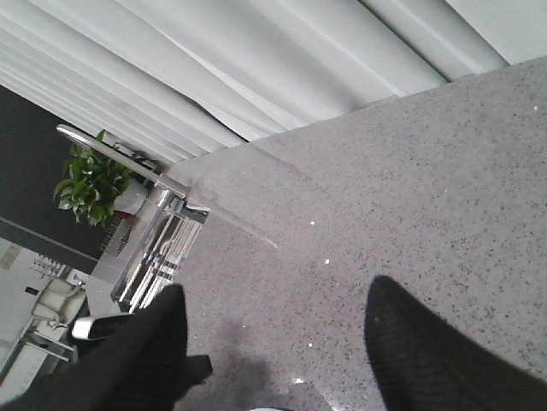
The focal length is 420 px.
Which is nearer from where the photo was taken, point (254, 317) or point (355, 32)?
point (355, 32)

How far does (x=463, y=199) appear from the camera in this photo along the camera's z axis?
14.49 inches

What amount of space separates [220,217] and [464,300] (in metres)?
0.61

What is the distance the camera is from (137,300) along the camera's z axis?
1.10m

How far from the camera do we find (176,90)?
95.9cm

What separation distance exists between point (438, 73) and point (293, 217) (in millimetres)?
265

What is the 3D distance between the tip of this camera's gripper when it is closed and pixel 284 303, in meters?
0.41

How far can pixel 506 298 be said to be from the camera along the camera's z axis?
29.3 cm

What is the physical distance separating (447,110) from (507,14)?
0.361ft

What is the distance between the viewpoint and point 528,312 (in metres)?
0.28

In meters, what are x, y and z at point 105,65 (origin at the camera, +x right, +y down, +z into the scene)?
(-0.366, -0.280, 0.902)

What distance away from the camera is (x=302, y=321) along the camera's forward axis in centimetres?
46.5

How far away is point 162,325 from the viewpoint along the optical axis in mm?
91

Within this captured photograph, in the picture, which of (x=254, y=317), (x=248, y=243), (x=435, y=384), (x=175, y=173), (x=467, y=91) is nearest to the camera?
(x=435, y=384)

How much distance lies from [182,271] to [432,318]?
84.5 centimetres

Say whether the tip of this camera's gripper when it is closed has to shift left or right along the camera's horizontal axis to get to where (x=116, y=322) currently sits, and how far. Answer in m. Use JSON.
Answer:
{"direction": "left", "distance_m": 0.184}

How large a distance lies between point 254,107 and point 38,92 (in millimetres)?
1116

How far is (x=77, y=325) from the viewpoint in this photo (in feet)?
1.56

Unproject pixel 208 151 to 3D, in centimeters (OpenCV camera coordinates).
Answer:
(-19.7, -13.2, 122.1)

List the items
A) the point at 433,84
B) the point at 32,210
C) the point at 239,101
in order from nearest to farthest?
the point at 433,84, the point at 239,101, the point at 32,210

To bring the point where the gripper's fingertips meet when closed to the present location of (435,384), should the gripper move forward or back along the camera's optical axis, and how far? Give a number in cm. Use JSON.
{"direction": "back", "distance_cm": 4.5}

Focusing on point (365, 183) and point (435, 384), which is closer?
point (435, 384)

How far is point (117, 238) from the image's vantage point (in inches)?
69.49

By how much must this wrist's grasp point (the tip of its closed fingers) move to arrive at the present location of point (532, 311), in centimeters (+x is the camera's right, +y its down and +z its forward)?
(16.6, 4.3, 15.7)

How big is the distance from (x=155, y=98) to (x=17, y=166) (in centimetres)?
113.6

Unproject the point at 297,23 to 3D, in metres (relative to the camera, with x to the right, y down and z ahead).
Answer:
(0.028, -0.223, 0.544)

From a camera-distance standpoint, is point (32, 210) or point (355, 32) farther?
point (32, 210)
